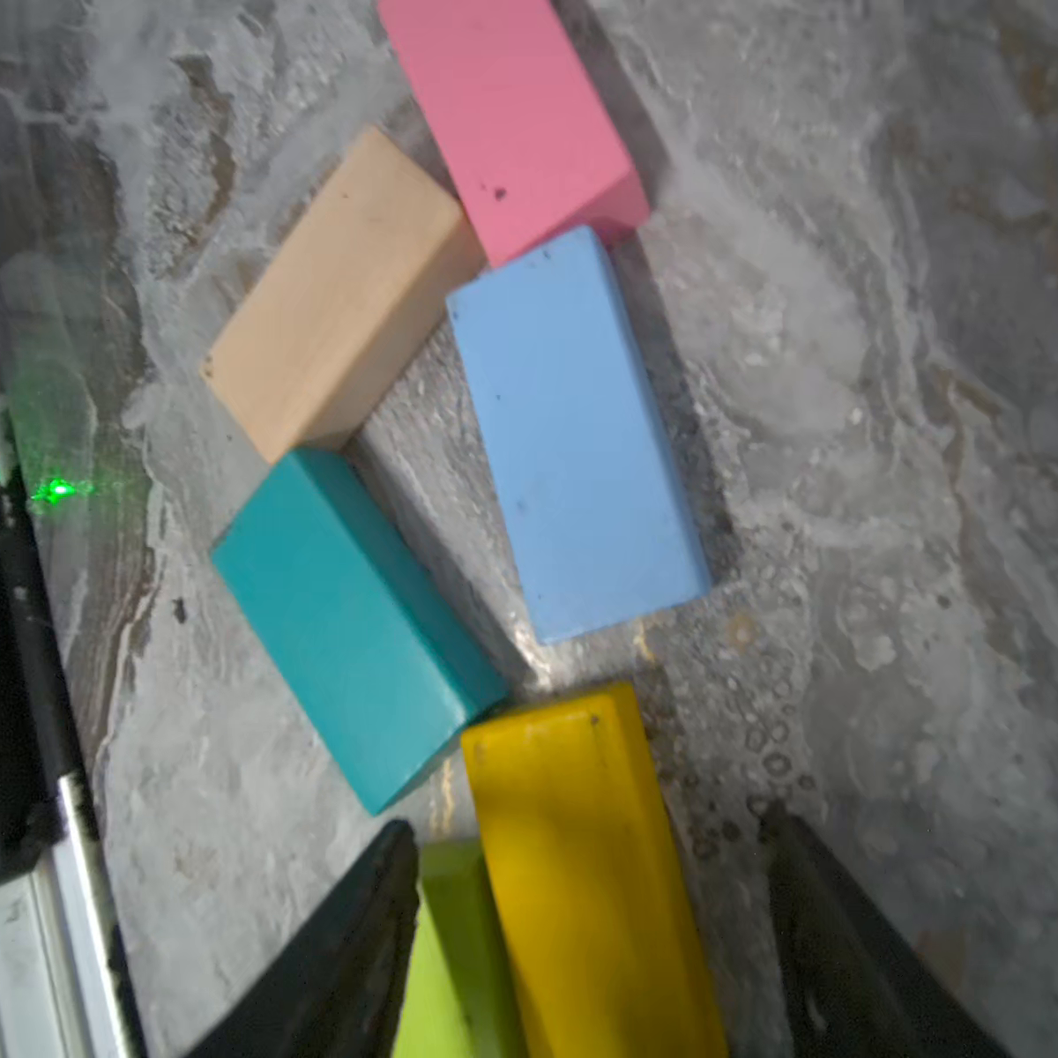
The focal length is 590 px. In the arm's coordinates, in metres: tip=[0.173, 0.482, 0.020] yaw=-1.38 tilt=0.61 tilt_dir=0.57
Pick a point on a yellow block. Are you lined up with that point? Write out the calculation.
Yellow block: at (581, 870)
Where the gripper would land if it went straight down: (599, 854)
Gap right in the picture ≈ -0.002 m
Gap up in the picture ≈ 0.000 m
Picture right, in the arm's axes = (cos(yaw), sin(yaw)) = (cos(-1.38), sin(-1.38)) = (0.190, -0.982)
Picture up, in the arm's axes = (-sin(yaw), cos(yaw)) = (0.982, 0.190)
Move = gap right × picture right + gap up × picture up = -0.002 × (0.190, -0.982) + 0.000 × (0.982, 0.190) = (0.000, 0.002) m
Target = tip + move = (0.173, 0.482) + (0.000, 0.002) = (0.173, 0.484) m
Length of the move = √(0.000² + 0.002²) = 0.002 m
Lined up (within 0.02 m)? 0.002 < 0.02, so yes
